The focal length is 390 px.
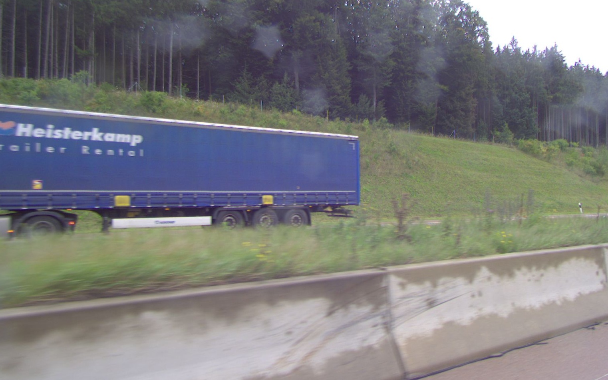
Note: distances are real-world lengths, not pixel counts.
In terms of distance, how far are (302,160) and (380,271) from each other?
12855mm

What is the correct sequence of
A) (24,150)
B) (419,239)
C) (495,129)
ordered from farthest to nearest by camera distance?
(495,129)
(24,150)
(419,239)

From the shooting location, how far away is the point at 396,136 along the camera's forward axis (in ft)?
178

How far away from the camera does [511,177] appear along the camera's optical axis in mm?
48917

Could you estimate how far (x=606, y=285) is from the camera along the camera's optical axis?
478cm

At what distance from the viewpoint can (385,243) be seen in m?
3.90

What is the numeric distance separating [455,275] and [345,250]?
1.06 meters

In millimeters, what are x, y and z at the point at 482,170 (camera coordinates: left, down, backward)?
(-22835, -2434, -49064)

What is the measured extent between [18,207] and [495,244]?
12.7m

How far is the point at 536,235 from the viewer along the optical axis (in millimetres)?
4631

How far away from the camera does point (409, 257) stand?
3.61m

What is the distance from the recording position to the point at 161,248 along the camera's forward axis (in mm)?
3288

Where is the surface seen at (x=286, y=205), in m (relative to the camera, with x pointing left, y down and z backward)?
(0.68, 0.59, -15.53)

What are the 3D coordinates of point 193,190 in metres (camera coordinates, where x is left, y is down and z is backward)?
(3.84, 0.00, -13.93)

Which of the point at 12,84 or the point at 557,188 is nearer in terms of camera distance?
the point at 12,84

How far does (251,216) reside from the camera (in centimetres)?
1495

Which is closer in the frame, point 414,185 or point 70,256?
point 70,256

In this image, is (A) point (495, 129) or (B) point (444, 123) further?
(A) point (495, 129)

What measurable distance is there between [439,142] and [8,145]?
177 feet

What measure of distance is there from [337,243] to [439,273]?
3.33 ft

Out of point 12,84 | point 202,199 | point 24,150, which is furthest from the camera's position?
point 12,84

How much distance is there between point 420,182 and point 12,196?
3381 cm

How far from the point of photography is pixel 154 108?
40.6 metres
